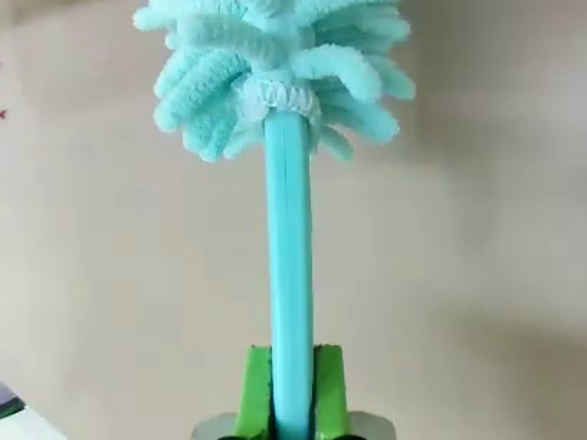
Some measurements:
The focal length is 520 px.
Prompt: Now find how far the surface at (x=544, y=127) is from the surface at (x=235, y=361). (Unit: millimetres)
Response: Roughly 223 millimetres.

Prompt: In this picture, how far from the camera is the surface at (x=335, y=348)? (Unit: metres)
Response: Roughly 0.130 metres.

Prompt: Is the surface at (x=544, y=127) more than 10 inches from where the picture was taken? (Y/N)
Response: N.

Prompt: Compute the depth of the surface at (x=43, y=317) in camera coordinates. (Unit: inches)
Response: Roughly 17.9 inches.

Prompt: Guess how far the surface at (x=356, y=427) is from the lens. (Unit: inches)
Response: Roughly 4.3 inches.

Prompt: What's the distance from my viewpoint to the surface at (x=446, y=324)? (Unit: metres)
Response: Roughly 0.236 metres.

